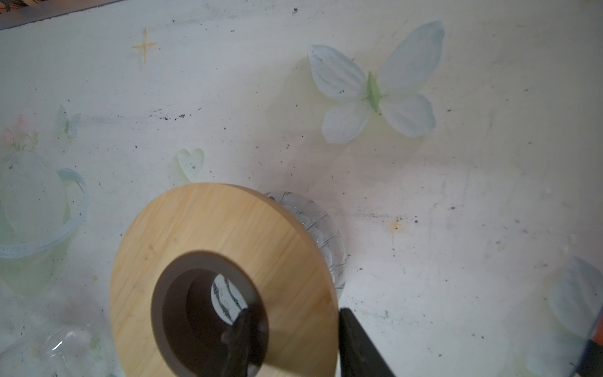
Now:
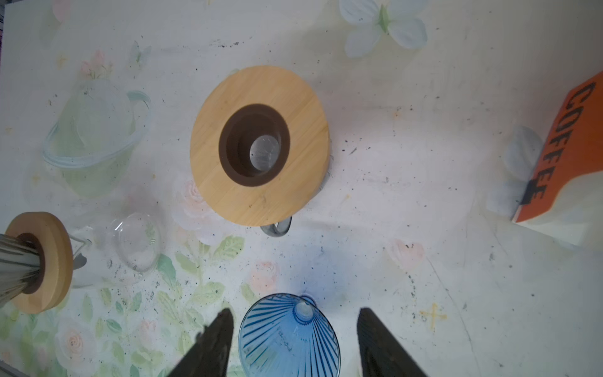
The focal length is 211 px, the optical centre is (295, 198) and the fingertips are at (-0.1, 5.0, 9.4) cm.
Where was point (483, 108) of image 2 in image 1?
[518, 228]
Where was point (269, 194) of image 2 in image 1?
out of view
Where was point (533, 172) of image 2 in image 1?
[595, 327]
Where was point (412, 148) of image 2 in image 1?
[419, 275]
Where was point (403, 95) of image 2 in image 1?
[404, 201]
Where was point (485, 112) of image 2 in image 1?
[521, 234]
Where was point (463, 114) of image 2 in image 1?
[490, 234]
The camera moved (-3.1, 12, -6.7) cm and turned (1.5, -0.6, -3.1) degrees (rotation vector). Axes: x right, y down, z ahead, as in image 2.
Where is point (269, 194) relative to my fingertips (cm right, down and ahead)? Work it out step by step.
Same point in image 1: out of view, so can't triangulate
Depth by eye: about 16.4 cm
Right of the camera = (x - centre x) * depth / focal length = (269 - 295) * 16.4 / 211 = -2.0 cm
Down from the camera = (y - centre y) * depth / focal length = (194 - 198) * 16.4 / 211 = -0.3 cm
Offset = (right, down, depth) - fingertips = (-2.0, -0.3, 16.4) - (-0.1, 5.0, 9.4) = (-1.9, -5.3, 7.0) cm
Between the fingers? no
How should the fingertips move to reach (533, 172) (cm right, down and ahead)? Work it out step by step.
Same point in image 1: (595, 327)
Lens distortion: small
Corrected for the turn = (595, 327) rotated by (-1.5, 0.6, 3.1) degrees = (599, 354)
Parallax in y = 354 - 172 = 182 px
Pixels from centre = 354 - 198 = 156 px
Depth = (focal length * move down - pixels from centre * move ahead) / parallax = (211 * 12 - 156 * (-6.7)) / 182 = (2532 - (-1045.2)) / 182 = 3577.2 / 182 = 19.7 cm
Right of the camera = (x - centre x) * depth / focal length = (533 - 295) * 19.7 / 211 = 22.2 cm
Down from the camera = (y - centre y) * depth / focal length = (172 - 198) * 19.7 / 211 = -2.4 cm
Offset = (right, down, depth) - fingertips = (22.2, -2.4, 19.7) - (-0.1, 5.0, 9.4) = (22.3, -7.4, 10.3) cm
Between the fingers? no
